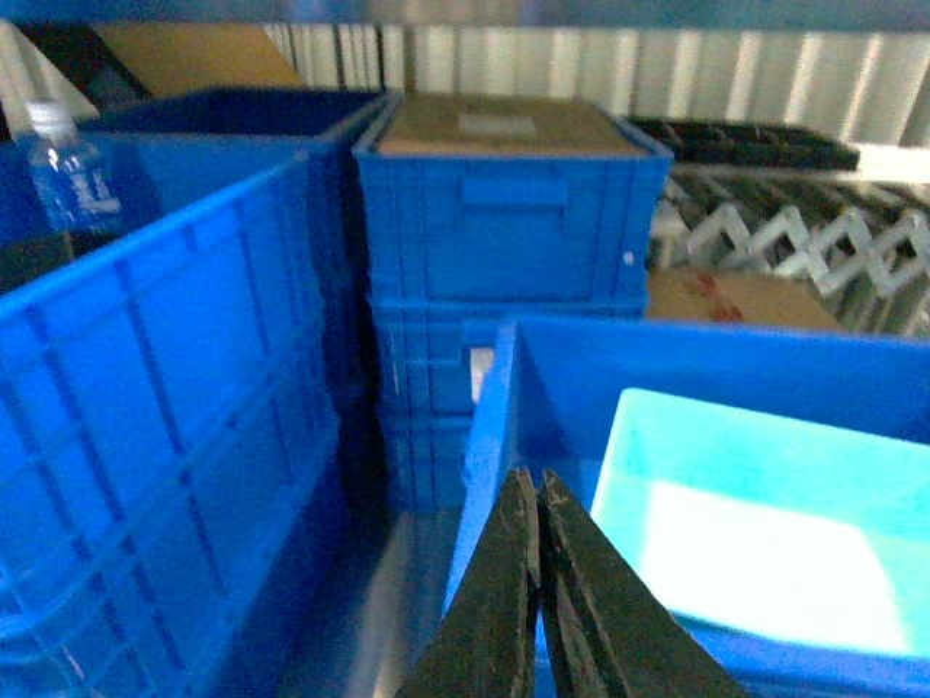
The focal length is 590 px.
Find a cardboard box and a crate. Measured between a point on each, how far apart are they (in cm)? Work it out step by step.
Cardboard box: at (683, 294), depth ≈ 99.6 cm
Crate: at (467, 229), depth ≈ 61.0 cm
Offset in the image plane ≈ 35.7 cm
Depth offset = 99.6 − 61.0 = 38.6 cm
Distance = √(offset in the image plane² + depth offset²) = √(35.7² + 38.6²) = 52.6 cm
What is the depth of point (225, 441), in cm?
47.2
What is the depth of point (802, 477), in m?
0.559
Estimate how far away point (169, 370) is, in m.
0.394
